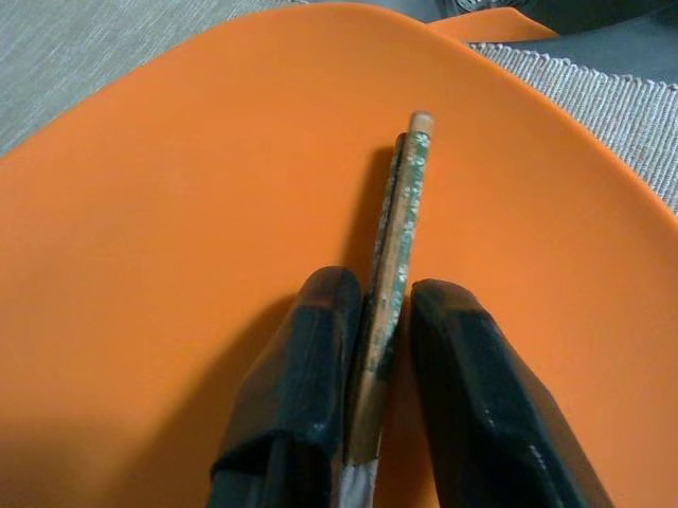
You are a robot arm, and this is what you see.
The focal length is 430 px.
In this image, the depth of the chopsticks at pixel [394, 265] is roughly 9.6cm.
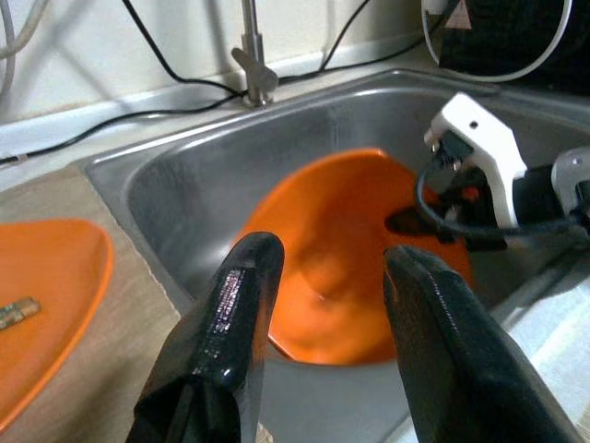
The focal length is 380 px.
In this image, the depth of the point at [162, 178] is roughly 41.3cm.
